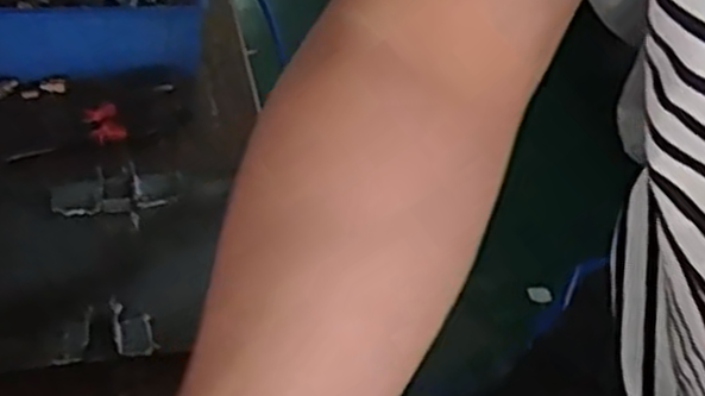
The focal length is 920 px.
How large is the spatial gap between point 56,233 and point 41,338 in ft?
0.313

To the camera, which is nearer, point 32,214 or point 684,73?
point 684,73

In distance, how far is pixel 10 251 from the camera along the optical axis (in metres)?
0.651

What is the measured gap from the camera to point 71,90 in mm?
787

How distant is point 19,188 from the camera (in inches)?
27.21

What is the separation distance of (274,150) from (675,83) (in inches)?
5.69

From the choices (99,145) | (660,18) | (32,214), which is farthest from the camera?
(99,145)

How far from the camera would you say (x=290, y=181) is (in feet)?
1.108

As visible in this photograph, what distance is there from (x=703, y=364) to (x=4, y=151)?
57.0 cm

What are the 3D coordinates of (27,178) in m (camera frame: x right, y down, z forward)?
(-0.252, -0.015, 0.701)

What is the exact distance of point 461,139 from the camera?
0.343 m

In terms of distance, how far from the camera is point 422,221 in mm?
346

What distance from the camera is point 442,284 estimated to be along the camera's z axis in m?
0.357

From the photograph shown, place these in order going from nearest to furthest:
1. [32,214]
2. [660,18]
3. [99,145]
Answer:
[660,18] → [32,214] → [99,145]

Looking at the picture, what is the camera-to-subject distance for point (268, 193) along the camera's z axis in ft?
1.125

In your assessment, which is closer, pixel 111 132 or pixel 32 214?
pixel 32 214

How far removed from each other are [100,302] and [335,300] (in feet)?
1.122

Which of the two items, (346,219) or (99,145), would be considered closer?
(346,219)

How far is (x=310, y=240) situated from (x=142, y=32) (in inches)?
20.39

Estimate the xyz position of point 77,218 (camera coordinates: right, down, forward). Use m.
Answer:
(-0.207, 0.015, 0.682)

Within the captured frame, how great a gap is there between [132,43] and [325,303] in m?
0.537

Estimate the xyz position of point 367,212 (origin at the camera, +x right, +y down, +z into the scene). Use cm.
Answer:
(0.5, 0.5, 33.5)

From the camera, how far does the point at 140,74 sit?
2.719 ft
